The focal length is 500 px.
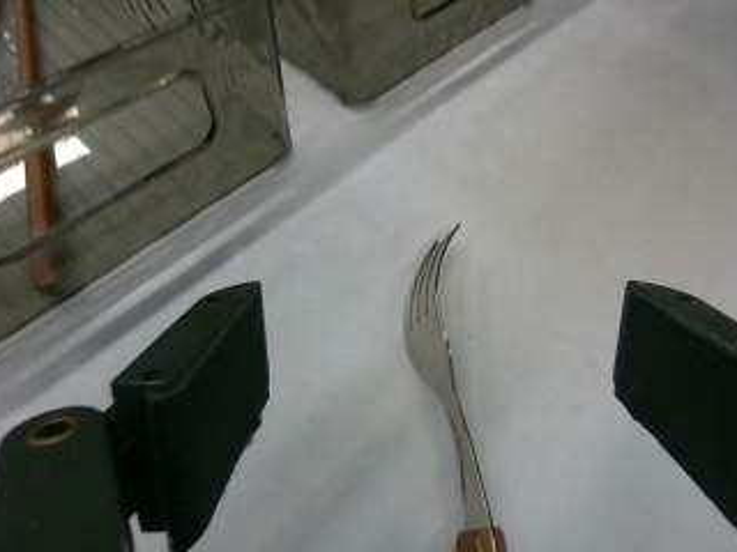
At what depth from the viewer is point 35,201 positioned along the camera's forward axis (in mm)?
194

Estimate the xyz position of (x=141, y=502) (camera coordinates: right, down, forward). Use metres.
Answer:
(-0.031, 0.031, 0.070)

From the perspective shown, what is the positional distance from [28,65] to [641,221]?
28.2 centimetres

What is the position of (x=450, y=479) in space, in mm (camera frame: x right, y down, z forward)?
(26, 64, 154)

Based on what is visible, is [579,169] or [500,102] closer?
[579,169]

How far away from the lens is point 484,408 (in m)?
0.166

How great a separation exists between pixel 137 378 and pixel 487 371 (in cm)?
12.8

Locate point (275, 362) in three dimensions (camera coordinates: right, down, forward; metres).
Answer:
(-0.032, 0.030, 0.174)

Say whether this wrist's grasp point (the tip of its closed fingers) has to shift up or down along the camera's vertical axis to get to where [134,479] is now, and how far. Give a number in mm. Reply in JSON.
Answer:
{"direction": "down", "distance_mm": 20}

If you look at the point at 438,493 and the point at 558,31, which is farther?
the point at 558,31

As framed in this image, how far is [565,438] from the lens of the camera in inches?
6.32

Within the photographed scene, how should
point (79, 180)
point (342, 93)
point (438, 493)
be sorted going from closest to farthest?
point (438, 493) → point (79, 180) → point (342, 93)

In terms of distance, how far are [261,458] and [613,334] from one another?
0.131m

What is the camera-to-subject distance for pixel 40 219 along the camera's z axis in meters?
0.189

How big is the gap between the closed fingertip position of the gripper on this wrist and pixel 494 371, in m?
0.070

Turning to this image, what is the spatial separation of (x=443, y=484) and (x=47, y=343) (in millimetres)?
141

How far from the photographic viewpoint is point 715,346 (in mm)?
71

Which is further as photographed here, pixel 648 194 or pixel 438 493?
pixel 648 194

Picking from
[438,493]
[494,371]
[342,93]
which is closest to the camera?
[438,493]

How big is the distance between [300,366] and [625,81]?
0.733ft

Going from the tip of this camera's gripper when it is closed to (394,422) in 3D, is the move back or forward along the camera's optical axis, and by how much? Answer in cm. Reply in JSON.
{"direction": "forward", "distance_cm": 5.1}

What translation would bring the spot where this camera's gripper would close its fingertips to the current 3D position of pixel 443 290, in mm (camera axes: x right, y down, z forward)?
(11, -2, 76)

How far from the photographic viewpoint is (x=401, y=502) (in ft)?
0.495

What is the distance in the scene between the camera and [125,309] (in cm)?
18.4

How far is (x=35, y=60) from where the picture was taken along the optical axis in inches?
9.58

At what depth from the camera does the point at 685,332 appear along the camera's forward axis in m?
0.076

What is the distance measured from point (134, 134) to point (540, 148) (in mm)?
181
